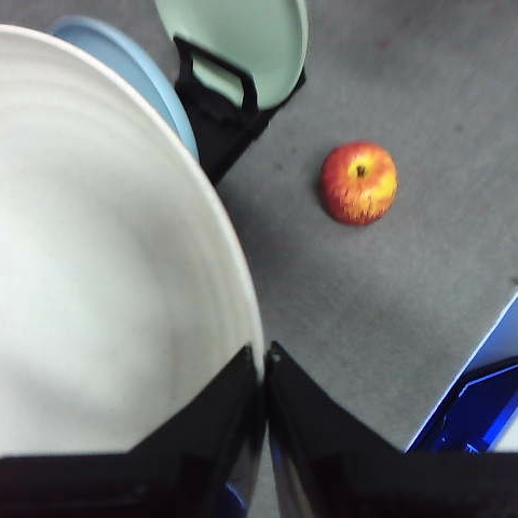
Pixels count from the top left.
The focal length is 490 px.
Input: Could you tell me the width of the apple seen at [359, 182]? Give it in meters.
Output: 0.069 m
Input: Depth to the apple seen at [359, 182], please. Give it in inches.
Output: 17.4 in
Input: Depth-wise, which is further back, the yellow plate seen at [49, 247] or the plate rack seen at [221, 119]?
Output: The plate rack
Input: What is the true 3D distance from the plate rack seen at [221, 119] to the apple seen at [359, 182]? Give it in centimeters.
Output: 17.8 cm
